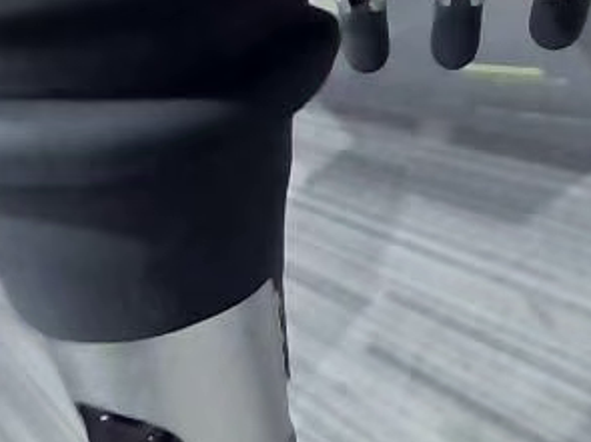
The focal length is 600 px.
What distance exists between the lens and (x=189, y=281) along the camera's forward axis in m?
0.068

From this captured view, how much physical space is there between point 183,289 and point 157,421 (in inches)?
0.64

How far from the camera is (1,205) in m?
0.070

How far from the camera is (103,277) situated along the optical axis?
67 mm

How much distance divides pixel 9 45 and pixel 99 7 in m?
0.015

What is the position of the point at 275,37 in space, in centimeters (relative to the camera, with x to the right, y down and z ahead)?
(-0.2, -1.8, 6.0)

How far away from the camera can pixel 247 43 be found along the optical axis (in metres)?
0.057

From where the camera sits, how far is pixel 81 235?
6.6 centimetres

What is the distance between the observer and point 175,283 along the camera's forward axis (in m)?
0.067

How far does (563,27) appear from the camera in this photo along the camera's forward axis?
7.40 inches

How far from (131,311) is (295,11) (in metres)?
0.036

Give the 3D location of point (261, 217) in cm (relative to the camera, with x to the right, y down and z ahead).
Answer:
(-0.4, -0.1, 7.4)

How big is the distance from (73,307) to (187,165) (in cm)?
2.2

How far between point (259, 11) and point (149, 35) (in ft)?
0.033

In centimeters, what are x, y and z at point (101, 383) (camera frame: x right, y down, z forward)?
(-2.1, 1.8, 7.3)

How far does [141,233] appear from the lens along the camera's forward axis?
2.50 inches

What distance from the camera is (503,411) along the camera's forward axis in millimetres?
595

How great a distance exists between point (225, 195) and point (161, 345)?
0.059 ft
